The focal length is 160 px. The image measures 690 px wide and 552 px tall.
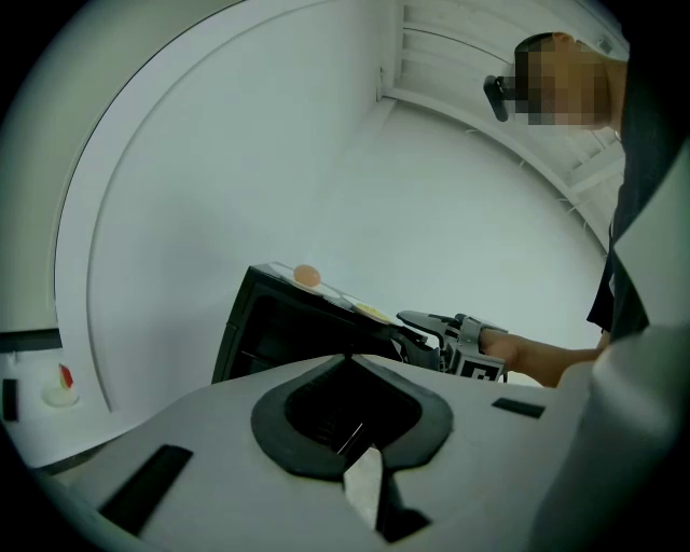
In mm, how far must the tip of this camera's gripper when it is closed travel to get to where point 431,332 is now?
199

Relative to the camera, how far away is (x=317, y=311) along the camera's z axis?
0.949ft

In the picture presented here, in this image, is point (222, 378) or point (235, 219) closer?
point (222, 378)

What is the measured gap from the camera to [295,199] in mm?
827

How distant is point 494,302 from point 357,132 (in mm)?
1641

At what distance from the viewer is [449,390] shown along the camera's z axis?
0.059m

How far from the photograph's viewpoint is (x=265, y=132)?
1.519ft

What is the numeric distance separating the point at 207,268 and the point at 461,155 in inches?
70.74

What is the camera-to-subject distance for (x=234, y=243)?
57.7 centimetres

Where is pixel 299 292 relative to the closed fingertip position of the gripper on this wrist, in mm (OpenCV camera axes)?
(-90, -22, 166)

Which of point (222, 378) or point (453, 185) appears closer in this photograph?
point (222, 378)

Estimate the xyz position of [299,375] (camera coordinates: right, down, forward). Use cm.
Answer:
(-2.5, 5.5, 7.8)

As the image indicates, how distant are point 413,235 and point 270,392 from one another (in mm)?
1082

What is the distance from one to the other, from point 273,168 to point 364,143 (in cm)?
84.6

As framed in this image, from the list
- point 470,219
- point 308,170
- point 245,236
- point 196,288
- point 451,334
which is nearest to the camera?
point 451,334

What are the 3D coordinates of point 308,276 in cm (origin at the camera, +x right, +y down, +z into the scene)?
(-7.2, 0.4, 31.3)

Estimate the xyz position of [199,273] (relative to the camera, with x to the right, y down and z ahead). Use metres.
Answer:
(-0.529, -0.005, 0.475)

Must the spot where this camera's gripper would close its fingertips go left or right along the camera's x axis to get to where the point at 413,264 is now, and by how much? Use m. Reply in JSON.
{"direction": "right", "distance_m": 0.415}

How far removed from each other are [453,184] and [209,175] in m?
1.395

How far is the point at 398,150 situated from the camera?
3.383 feet

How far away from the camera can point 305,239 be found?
108.9 cm

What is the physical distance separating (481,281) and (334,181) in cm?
122.4

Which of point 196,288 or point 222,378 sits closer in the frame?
point 222,378

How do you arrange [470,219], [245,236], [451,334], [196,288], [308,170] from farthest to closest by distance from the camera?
[470,219], [308,170], [245,236], [196,288], [451,334]

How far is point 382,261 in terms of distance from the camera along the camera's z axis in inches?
39.18

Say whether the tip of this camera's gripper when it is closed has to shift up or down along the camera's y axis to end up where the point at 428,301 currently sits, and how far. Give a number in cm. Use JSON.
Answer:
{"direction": "down", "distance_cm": 11.4}

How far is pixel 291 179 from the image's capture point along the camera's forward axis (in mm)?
723
